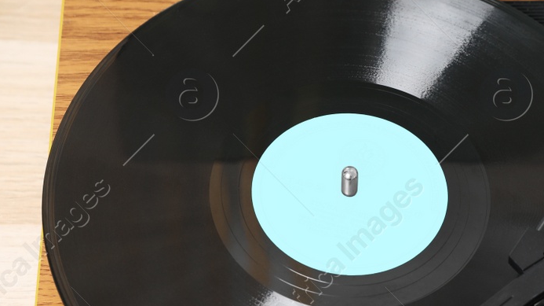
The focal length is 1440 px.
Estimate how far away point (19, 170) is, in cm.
81.6
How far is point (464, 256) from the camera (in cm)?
70.5
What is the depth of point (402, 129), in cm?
75.6
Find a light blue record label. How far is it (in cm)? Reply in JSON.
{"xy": [359, 216], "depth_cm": 73.7}
